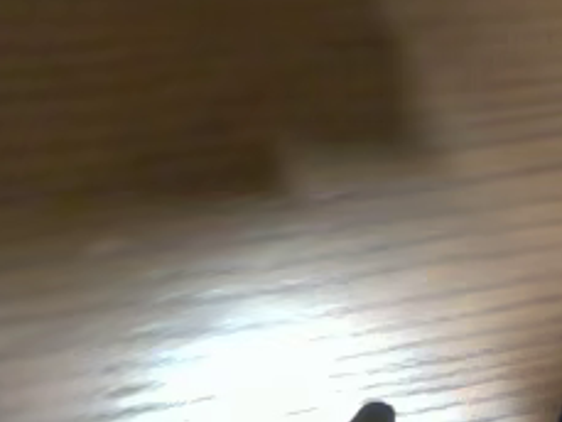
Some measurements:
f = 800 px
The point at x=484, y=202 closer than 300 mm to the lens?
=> Yes.
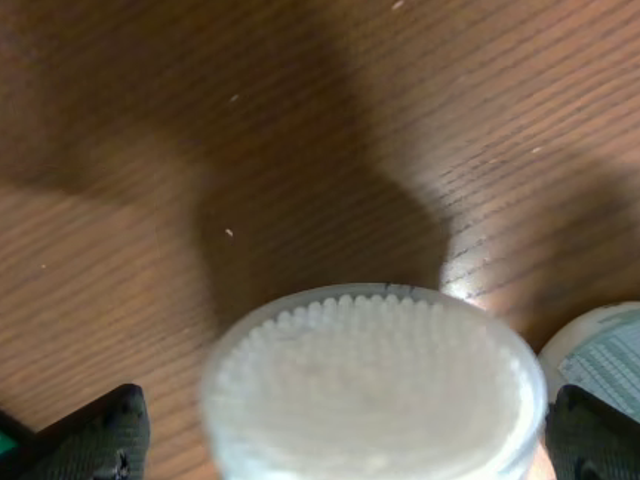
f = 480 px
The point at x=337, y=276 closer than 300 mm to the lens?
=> Yes.
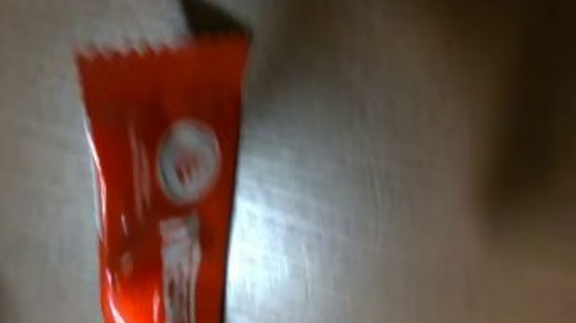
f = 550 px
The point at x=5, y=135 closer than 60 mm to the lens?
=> No.
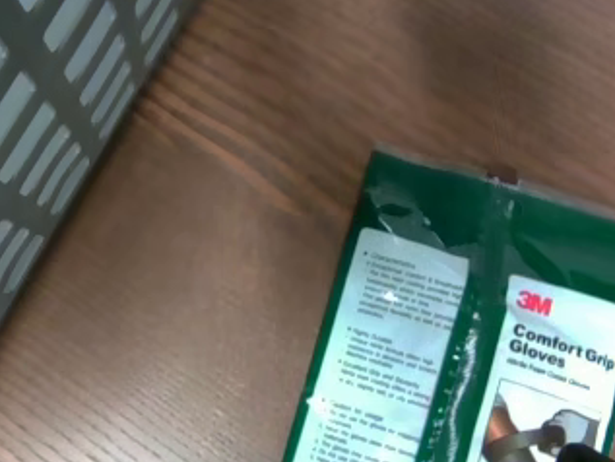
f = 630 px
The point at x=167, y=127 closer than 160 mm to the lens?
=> No.
